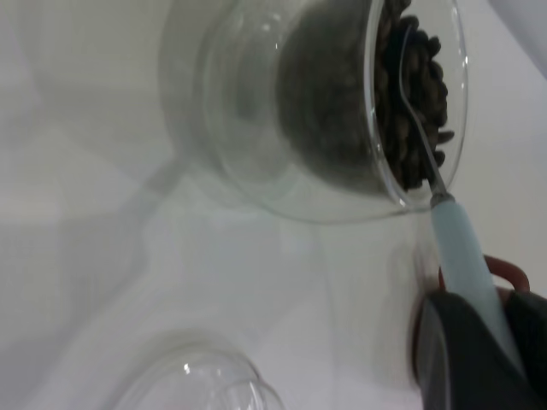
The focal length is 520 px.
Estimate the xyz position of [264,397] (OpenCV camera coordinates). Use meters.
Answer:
(-0.007, 0.088, 0.247)

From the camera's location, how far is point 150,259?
19.0 centimetres

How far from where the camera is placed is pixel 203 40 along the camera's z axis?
0.206 meters

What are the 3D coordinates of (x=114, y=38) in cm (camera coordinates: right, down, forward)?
(-5.4, -5.7, 17.5)

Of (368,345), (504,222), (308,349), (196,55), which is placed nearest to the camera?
(196,55)

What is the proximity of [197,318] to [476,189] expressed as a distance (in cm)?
35.8

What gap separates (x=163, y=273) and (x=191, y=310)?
2.2 centimetres

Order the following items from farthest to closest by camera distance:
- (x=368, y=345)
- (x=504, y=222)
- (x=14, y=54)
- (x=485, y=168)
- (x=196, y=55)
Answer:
(x=504, y=222) > (x=485, y=168) > (x=368, y=345) > (x=196, y=55) > (x=14, y=54)

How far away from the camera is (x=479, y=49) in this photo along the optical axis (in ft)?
1.557

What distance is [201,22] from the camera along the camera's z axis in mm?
205

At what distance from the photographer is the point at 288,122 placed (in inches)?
7.56

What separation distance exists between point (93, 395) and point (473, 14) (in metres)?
0.432

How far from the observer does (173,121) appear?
0.195 m

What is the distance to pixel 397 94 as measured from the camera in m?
0.179

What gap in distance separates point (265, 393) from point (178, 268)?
86 millimetres

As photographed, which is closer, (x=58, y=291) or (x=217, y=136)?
(x=58, y=291)

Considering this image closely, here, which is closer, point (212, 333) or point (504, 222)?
point (212, 333)

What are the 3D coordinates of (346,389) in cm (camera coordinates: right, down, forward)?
(4.0, 10.6, 31.1)

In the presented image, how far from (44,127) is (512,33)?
1.754ft

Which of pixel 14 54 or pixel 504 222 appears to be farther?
pixel 504 222

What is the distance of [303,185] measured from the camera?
26.4 centimetres

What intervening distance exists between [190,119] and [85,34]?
4.9 cm

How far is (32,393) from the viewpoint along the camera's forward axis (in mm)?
158
